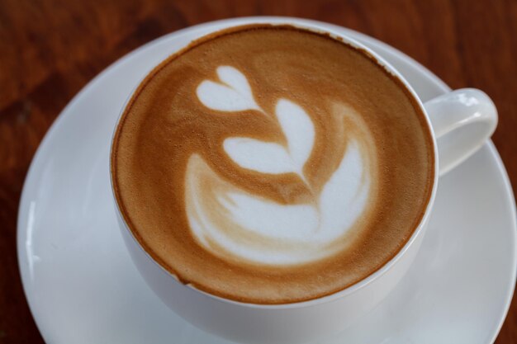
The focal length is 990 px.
Operator: Estimate the coffee foam at (x=272, y=164)'s real width, not how big it looks in the image. Round it.
Robot: 9 cm
Operator: 5 cm: is the cup handle at (x=461, y=124) wider than that?
Robot: no
Operator: What does the cup rim at (x=381, y=63) measure across? Round it.
Robot: 9 cm
Operator: I'd like the distance from the camera to the cup handle at (x=461, y=124). Round it.
Robot: 28 cm
